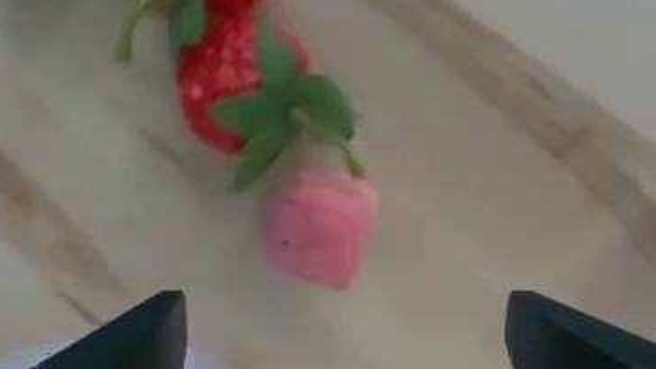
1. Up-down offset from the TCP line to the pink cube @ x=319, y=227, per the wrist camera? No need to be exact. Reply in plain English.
In the end effector frame, the vertical misalignment between the approach axis and the pink cube @ x=319, y=227 is 4 mm up.
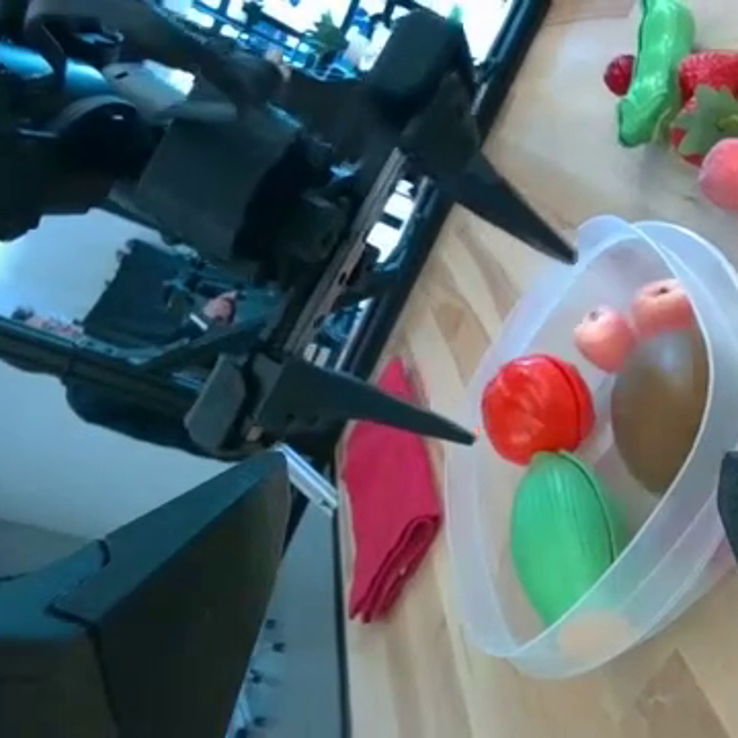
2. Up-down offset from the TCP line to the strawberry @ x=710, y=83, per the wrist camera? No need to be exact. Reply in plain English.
In the end effector frame, the vertical misalignment between the approach axis and the strawberry @ x=710, y=83 is 70 mm up.
